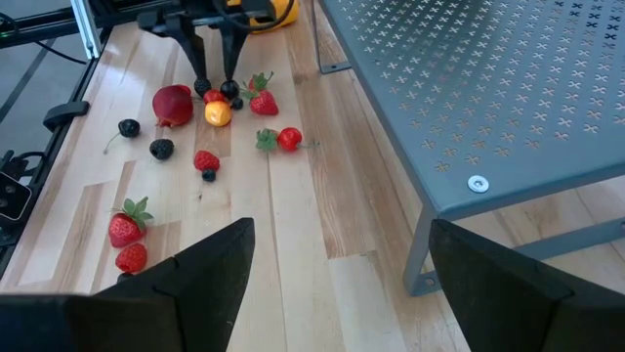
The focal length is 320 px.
<question>To keep a tool well away from the small red strawberry at x=131, y=260, on which side of the red round fruit at x=289, y=137 should it wait, left or right in the image?</question>
<answer>Right.</answer>
<question>If we want the red round fruit at x=289, y=137 and the small red strawberry at x=131, y=260 less likely to touch, which way should the small red strawberry at x=131, y=260 be nudged sideways in the picture, left or right?</question>
<answer>Left.</answer>
